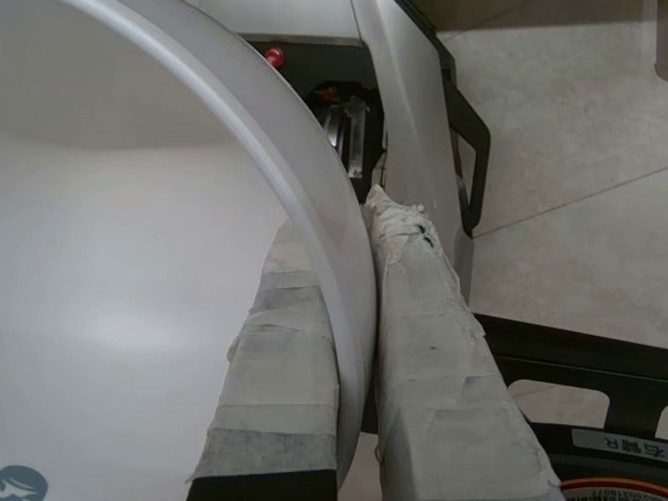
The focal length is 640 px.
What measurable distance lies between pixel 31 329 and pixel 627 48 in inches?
42.19

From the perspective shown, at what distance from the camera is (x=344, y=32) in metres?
0.865

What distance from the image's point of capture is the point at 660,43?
38.47 inches

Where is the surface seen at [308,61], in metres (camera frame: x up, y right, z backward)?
(0.259, -0.037, -0.883)

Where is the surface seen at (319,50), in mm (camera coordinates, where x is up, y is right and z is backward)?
(270, -22, -872)

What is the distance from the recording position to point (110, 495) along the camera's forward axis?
0.158 metres

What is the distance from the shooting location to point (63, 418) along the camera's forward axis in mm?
162

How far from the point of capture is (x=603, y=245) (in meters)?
1.166

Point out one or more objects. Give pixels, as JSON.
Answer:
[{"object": "white bowl", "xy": [36, 255]}]

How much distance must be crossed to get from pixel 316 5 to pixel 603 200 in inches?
23.97

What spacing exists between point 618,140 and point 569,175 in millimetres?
93

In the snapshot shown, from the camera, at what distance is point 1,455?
15.5 cm

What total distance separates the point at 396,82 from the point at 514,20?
298 millimetres

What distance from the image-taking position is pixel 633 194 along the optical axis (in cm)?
111.6

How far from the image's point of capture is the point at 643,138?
3.533 ft

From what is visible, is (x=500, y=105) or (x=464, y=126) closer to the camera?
(x=464, y=126)

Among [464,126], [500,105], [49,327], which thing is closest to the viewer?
[49,327]

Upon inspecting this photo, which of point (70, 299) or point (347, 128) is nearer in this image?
point (70, 299)
